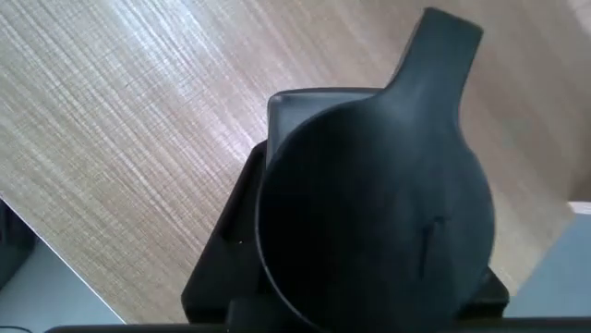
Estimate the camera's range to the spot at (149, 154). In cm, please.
20.2 cm or so.
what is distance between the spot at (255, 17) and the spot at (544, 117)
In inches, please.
About 10.6 in apart.
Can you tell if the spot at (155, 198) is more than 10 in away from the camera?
No
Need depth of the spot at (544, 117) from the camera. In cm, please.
About 27.0 cm from the camera.
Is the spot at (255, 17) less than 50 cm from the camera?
Yes
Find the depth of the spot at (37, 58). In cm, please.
The camera is 18.4 cm from the spot at (37, 58).
